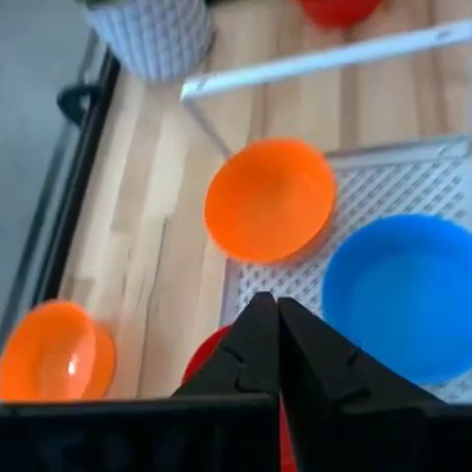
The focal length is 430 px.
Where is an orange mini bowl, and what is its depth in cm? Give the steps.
Location: (269, 205)
Edge pixels: (270, 139), (270, 262)
Size in the image = 262 - 139 = 123 px
True size: about 11.2 cm
Depth = focal length * true size / size in the image = 430 * 11.2 / 123 = 39.2 cm
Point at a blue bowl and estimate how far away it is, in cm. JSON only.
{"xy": [414, 289], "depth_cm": 33.3}
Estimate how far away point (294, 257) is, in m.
0.354
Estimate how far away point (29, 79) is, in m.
2.381
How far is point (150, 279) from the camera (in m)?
0.447
